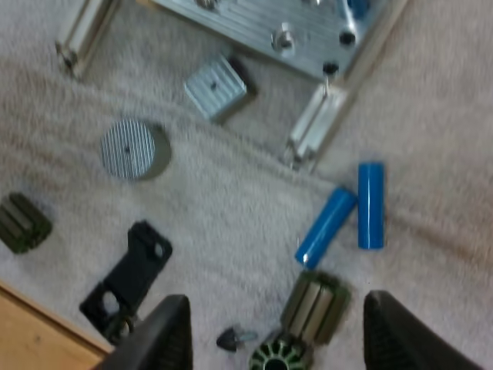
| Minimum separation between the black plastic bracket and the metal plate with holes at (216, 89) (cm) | 10.3 centimetres |
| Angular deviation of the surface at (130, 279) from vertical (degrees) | 82° |
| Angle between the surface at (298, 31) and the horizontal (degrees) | 0° |
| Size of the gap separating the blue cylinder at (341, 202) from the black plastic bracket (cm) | 10.6 centimetres |
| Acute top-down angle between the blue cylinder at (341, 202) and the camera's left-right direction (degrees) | 58° |
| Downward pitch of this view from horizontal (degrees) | 73° |
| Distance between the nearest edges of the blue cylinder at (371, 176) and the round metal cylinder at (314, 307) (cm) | 3.0 centimetres |
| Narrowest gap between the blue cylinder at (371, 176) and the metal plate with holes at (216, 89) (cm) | 9.8 centimetres |
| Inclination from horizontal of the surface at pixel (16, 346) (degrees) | 1° |
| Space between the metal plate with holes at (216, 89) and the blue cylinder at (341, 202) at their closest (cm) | 9.6 centimetres |
